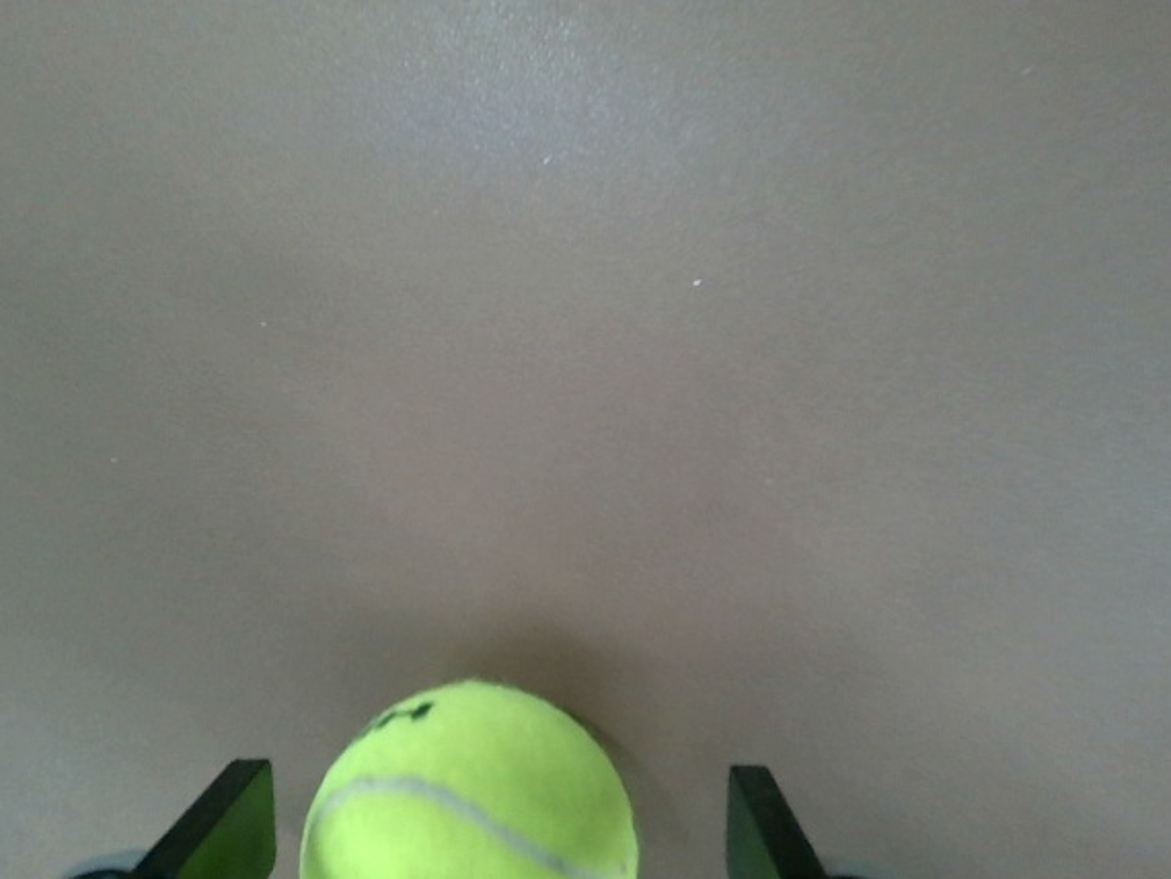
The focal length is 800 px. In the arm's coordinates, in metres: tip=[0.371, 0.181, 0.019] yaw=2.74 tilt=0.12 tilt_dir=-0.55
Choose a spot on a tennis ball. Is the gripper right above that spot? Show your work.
Tennis ball: pixel (469, 847)
Spot straight below the gripper: (507, 785)
Error right in the image ≈ -0.001 m
Error up in the image ≈ 0.003 m
Image right, in the arm's axes = (cos(yaw), sin(yaw)) = (cos(2.74), sin(2.74)) = (-0.920, 0.391)
Image up, in the arm's axes = (-sin(yaw), cos(yaw)) = (-0.391, -0.920)
Move = error right × image right + error up × image up = -0.001 × (-0.920, 0.391) + 0.003 × (-0.391, -0.920) = (0.000, -0.003) m
New position = tip + move = (0.371, 0.181) + (0.000, -0.003) = (0.371, 0.178) m
Length of the move = √(0.000² + (-0.003)²) = 0.003 m
Lined up (within 0.02 m)? 0.003 < 0.02, so yes
